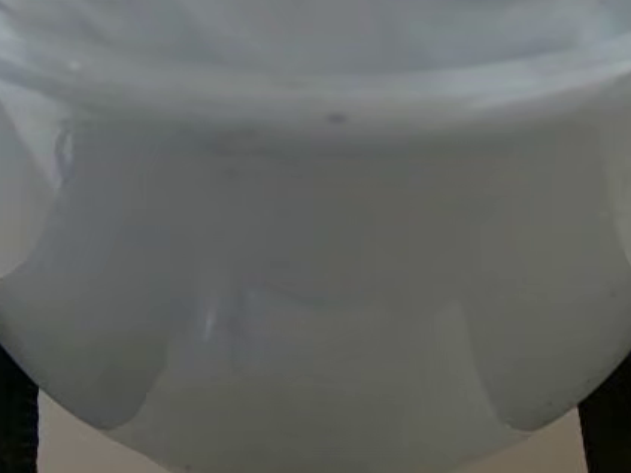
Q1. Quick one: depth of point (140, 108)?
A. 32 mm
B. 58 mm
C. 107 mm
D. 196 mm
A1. B.

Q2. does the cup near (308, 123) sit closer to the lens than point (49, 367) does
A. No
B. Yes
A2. B.

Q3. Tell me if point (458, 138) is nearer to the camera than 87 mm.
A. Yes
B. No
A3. A.

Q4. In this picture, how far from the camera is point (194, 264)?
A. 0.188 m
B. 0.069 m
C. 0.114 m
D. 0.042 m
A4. B.

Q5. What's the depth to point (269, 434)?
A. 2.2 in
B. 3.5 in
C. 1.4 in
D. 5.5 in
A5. B.

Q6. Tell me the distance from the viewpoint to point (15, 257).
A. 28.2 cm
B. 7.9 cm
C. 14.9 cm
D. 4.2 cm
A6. B.

